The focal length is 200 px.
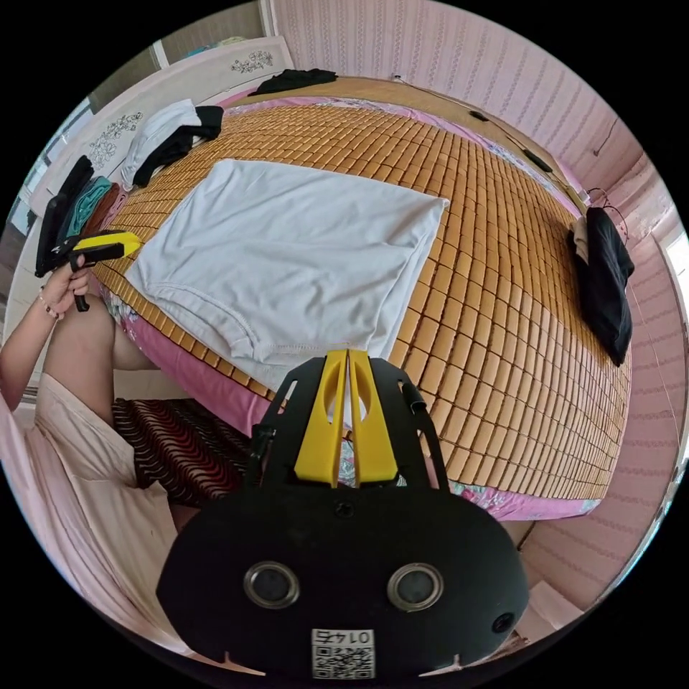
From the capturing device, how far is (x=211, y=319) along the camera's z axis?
218 mm

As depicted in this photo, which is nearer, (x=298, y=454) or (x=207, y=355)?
(x=298, y=454)

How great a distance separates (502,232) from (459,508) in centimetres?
42.2

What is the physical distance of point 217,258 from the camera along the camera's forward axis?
23.7cm

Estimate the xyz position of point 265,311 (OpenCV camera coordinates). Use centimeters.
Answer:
(-9.2, -4.6, 21.8)

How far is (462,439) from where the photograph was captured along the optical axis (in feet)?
0.671

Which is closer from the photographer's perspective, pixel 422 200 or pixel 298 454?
pixel 298 454

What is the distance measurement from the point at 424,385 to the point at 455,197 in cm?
34.0

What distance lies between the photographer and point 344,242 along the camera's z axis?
240mm

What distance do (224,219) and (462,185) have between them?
0.450 meters

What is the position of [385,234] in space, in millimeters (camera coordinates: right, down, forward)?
(53, -158, 243)

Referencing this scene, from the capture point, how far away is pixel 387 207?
0.829 ft

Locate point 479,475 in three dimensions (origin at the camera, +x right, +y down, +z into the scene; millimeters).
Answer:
(174, 161, 195)

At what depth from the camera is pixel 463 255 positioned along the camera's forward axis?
9.56 inches

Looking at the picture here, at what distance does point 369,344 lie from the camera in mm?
209

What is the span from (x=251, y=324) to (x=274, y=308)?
0.105 feet

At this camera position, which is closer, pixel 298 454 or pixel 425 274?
pixel 298 454

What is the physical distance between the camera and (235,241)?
24.2 cm

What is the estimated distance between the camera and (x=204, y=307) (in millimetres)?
222

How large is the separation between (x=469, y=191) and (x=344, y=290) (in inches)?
13.93

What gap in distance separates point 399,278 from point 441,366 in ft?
0.374
